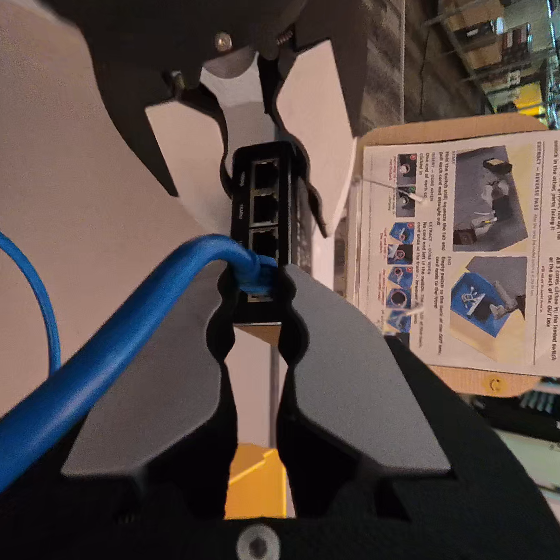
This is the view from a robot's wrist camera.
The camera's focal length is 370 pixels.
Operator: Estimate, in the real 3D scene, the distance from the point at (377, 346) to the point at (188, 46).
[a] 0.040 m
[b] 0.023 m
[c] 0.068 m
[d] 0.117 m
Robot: d
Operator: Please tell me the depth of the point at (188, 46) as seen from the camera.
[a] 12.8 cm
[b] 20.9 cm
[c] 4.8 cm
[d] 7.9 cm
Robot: a
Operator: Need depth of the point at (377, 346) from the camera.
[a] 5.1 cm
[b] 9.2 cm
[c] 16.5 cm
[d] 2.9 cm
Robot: b
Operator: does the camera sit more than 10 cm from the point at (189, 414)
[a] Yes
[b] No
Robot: b
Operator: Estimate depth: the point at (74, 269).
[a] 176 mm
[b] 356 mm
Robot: b
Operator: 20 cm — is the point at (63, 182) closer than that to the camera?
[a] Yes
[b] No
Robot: b
